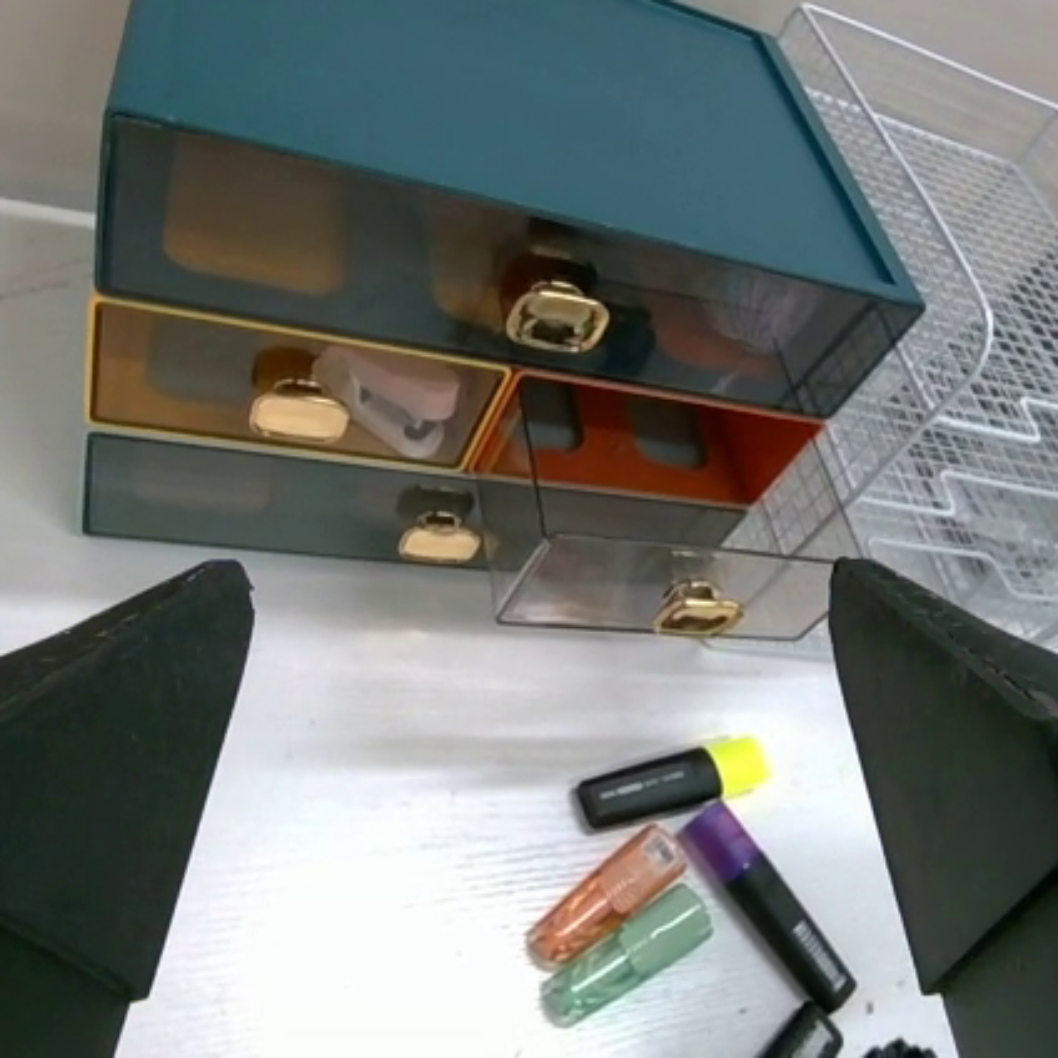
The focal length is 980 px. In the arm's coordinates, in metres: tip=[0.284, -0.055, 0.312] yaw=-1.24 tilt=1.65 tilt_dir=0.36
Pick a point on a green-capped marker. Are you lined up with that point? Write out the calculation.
Green-capped marker: at (672, 926)
Going straight down, the gripper lands at: (242, 1056)
Error right in the image: about 0.174 m
Error up in the image: about 0.063 m
Image right, in the arm's axes = (cos(yaw), sin(yaw)) = (cos(-1.24), sin(-1.24)) = (0.325, -0.946)
Image up, in the arm's axes = (-sin(yaw), cos(yaw)) = (0.946, 0.325)
Move = error right * image right + error up * image up = 0.174 * (0.325, -0.946) + 0.063 * (0.946, 0.325) = (0.116, -0.144) m
Goal = tip + move = (0.284, -0.055) + (0.116, -0.144) = (0.400, -0.199) m
Length of the move = sqrt(0.116^2 + (-0.144)^2) = 0.185 m
Lined up (within 0.02 m)? 0.185 >= 0.02, so no
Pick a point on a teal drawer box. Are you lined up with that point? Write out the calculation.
Teal drawer box: at (400, 128)
Going straight down, the gripper lands at: (242, 1056)
Error right in the image: about -0.032 m, ignoring height (the point only appears right of the landing spot because of the viewpoint)
Error up in the image: about 0.242 m
Image right, in the arm's axes = (cos(yaw), sin(yaw)) = (cos(-1.24), sin(-1.24)) = (0.325, -0.946)
Image up, in the arm's axes = (-sin(yaw), cos(yaw)) = (0.946, 0.325)
Move = error right * image right + error up * image up = -0.032 * (0.325, -0.946) + 0.242 * (0.946, 0.325) = (0.219, 0.109) m
Goal = tip + move = (0.284, -0.055) + (0.219, 0.109) = (0.503, 0.054) m
Length of the move = sqrt(0.219^2 + 0.109^2) = 0.245 m
Lined up (within 0.02 m)? 0.245 >= 0.02, so no
